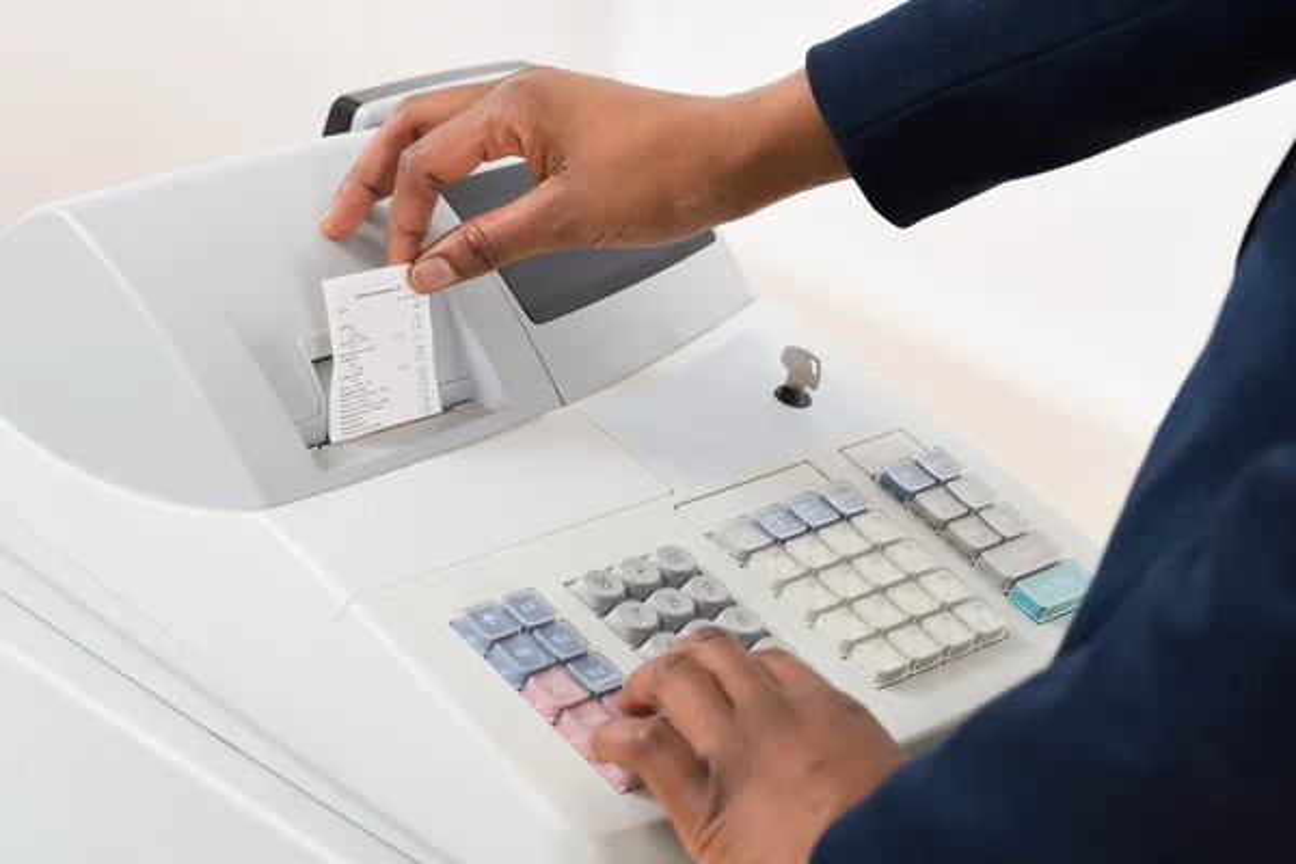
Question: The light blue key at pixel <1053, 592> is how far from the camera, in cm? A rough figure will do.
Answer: about 114 cm

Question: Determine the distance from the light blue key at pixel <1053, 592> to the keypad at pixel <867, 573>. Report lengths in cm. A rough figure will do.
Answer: about 9 cm

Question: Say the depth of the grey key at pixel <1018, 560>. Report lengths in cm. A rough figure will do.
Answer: about 115 cm

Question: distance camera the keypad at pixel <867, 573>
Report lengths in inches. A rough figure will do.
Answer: about 44 in

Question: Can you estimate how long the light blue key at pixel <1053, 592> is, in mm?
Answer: about 34 mm

